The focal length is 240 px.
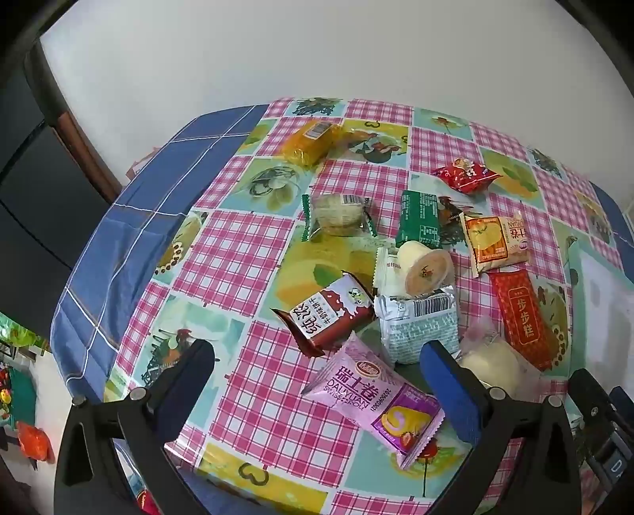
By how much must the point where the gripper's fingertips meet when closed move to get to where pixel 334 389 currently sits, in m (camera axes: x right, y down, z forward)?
(0.013, 0.047, 0.025)

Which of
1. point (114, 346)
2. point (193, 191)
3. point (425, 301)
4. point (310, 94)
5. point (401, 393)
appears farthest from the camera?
point (310, 94)

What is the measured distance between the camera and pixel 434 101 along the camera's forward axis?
34.5 cm

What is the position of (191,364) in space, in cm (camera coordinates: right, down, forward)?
(-4.8, 3.5, 8.0)

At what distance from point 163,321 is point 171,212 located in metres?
0.180

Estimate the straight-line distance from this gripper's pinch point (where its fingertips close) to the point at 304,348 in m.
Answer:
0.062

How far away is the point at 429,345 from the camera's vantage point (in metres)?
0.097

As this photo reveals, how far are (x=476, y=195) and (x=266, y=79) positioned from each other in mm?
484

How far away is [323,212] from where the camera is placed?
24.9cm

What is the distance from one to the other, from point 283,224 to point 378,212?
11.2 centimetres

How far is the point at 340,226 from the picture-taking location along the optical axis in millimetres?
241

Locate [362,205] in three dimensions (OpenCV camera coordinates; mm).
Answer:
(50, -72, 252)

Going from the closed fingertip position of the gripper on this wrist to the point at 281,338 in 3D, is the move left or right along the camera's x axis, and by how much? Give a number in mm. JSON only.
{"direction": "left", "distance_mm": 31}

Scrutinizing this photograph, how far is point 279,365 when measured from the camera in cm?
20.0

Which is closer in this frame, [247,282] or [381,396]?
[381,396]

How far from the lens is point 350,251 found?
0.820 ft

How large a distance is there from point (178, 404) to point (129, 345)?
9.41 inches

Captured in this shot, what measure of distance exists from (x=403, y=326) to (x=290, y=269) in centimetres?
12.8

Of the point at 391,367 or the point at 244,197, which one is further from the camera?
the point at 244,197

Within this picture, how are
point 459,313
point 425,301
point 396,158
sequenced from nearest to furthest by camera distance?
point 425,301 < point 459,313 < point 396,158

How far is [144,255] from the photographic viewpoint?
0.289m

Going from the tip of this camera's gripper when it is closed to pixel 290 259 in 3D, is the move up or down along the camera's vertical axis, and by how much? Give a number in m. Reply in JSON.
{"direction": "up", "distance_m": 0.048}

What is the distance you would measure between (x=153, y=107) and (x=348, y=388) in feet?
2.890

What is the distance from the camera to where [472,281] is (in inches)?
8.42

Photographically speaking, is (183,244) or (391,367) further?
(183,244)

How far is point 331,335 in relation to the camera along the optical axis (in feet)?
0.618

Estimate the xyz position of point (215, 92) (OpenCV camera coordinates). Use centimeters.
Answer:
(-25.7, -46.0, 46.0)
